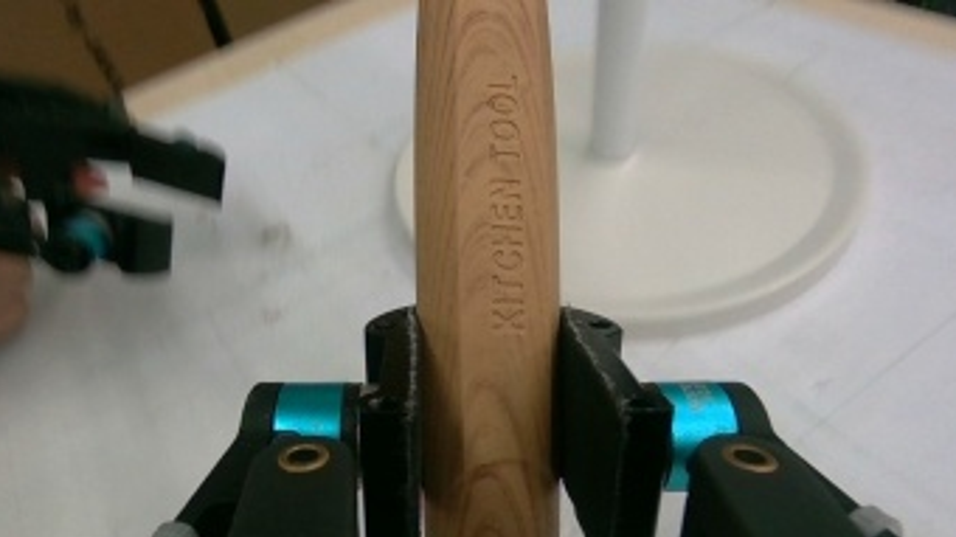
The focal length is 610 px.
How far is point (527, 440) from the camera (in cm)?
9.3
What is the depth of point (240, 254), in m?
0.321
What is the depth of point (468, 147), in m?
0.094
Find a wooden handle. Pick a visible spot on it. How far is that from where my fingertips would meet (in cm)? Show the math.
Where the fingertips would meet: pixel (472, 372), depth ~ 11.2 cm
Wooden handle: pixel (485, 71), depth ~ 9.4 cm
Forward = object depth - fingertip depth = 9.4 - 11.2 = -1.8 cm
Right of the fingertips ~ 0.1 cm
Down from the fingertips ~ -4.7 cm
Straight-line distance = sqrt(forward**2 + right**2 + down**2) = sqrt((-1.8)**2 + 0.1**2 + (-4.7)**2) = 5.0 cm
